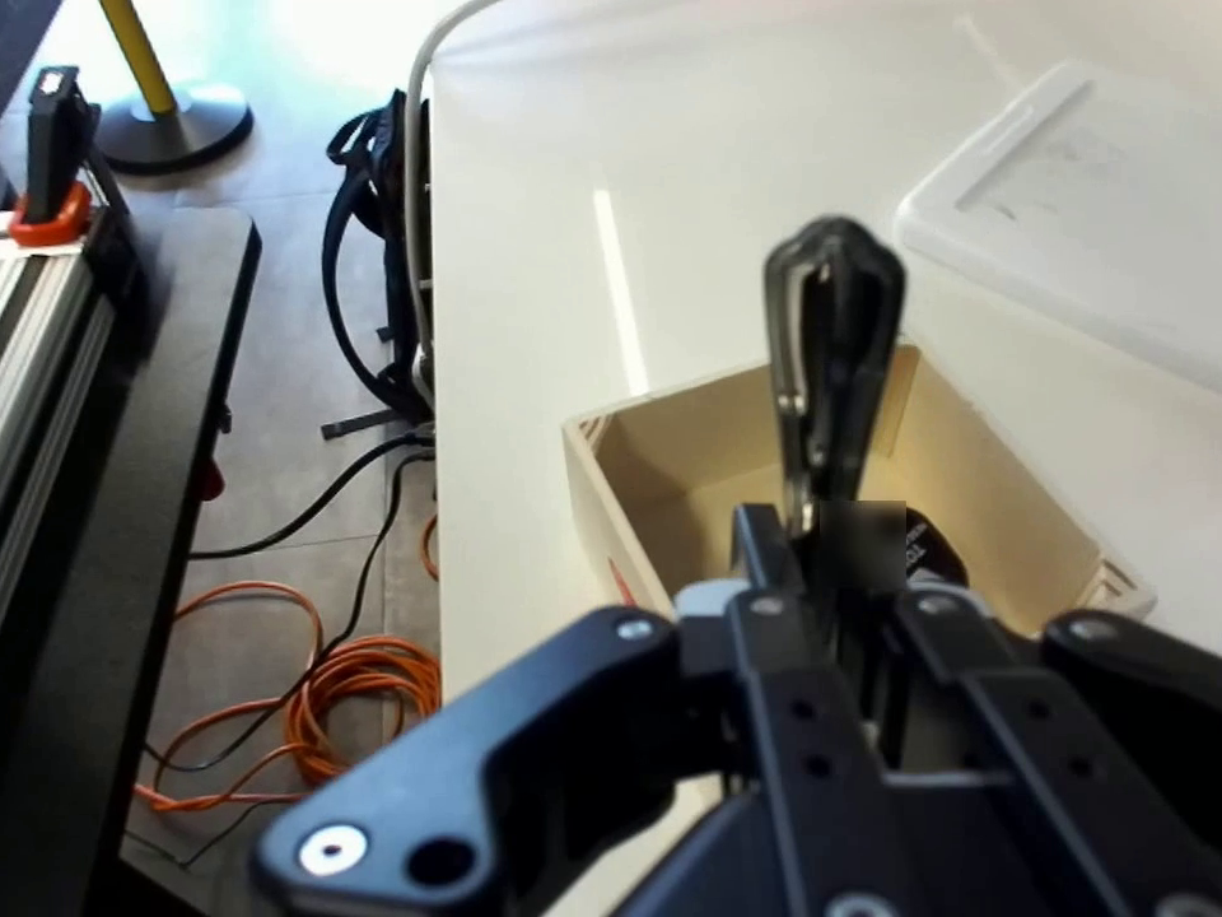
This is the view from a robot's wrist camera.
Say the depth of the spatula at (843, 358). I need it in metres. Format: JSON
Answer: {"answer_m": 0.143}
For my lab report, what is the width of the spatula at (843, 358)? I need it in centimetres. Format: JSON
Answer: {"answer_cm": 1.8}
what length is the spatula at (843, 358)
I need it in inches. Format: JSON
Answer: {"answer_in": 1.8}
